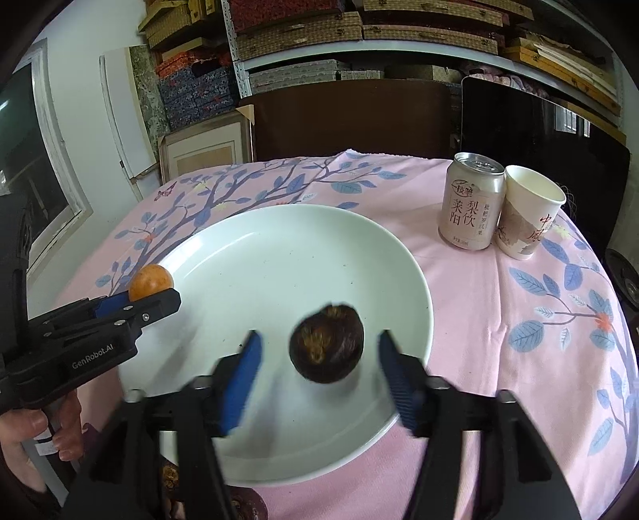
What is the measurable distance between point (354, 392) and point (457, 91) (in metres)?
1.012

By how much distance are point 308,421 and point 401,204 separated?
26.3cm

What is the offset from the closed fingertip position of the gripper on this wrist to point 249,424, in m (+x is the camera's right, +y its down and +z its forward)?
(-0.048, 0.061, 0.004)

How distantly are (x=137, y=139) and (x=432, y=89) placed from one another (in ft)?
4.815

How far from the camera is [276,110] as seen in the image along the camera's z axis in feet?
2.856

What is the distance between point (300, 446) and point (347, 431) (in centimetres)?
2.9

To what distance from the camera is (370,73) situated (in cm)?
72.3

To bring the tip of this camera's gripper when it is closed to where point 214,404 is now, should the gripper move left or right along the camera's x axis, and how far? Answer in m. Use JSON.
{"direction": "left", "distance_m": 0.036}

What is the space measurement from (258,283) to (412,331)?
141 millimetres

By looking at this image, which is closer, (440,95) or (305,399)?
(305,399)

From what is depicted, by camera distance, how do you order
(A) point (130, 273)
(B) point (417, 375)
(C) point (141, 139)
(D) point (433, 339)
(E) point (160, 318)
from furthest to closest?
1. (C) point (141, 139)
2. (A) point (130, 273)
3. (D) point (433, 339)
4. (E) point (160, 318)
5. (B) point (417, 375)

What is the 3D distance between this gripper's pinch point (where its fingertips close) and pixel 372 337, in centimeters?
5.2

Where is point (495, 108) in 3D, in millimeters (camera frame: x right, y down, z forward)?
(604, -569, 543)

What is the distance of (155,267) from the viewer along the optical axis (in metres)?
0.161

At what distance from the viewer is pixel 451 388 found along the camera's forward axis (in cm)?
6.8

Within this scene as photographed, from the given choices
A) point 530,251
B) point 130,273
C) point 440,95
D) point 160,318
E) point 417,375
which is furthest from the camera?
point 440,95

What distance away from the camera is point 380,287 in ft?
0.625

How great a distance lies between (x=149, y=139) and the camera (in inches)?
39.68

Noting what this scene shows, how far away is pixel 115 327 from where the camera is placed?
0.090 m

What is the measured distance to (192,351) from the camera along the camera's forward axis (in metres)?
0.175

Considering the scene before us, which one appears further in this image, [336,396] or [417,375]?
[336,396]

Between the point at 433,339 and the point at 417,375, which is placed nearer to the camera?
the point at 417,375

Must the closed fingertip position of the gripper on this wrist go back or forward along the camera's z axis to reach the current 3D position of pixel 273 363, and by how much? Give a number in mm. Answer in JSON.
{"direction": "forward", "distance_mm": 35}

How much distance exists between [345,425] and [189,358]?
13.1 cm

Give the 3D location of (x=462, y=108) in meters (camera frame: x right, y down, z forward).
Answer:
(0.487, -0.566, 0.602)

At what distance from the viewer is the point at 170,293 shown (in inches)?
6.00

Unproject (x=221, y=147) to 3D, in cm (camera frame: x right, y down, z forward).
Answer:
(-46.7, -58.6, 97.5)
